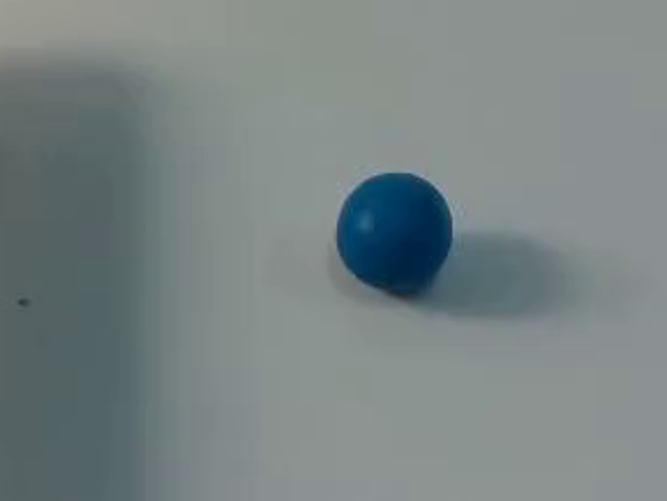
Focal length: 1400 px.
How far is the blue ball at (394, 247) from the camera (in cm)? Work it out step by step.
True size ≈ 4.3 cm
Opposite edges: (394, 174), (394, 292)
Apparent size = 292 − 174 = 118 px
Distance from the camera = focal length × true size ÷ apparent size = 1400 × 4.3 ÷ 118 = 51.0 cm
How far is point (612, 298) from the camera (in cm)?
52.7
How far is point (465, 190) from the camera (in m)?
0.569
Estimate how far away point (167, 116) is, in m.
0.608
